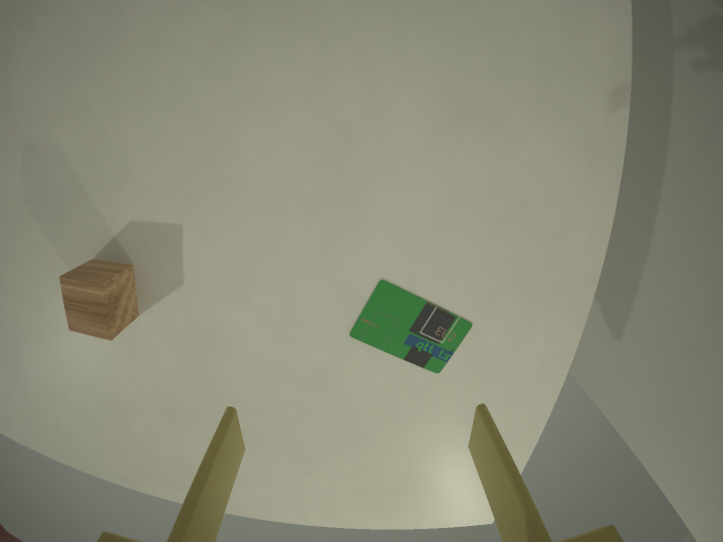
**At what distance from the camera does pixel (365,108) appear? (Unit: centimeters) Number only.**
23.3

**What is the Euclidean distance between pixel (381,382) and the card near (410,327)? (Unit: centimeters) Number only.**
5.8

**Let me know the depth of the card near (410,327). (Unit: centimeters) Number only.**
28.5

**For this image, determine the depth of the cube near (99,298). (Unit: centimeters) Number only.**
22.4

**How far away from the viewer does pixel (171,457) sit? (Unit: centimeters) Number only.**
33.7

**Under 50 cm from the camera, pixel (289,182)? Reply YES or NO.**
YES.

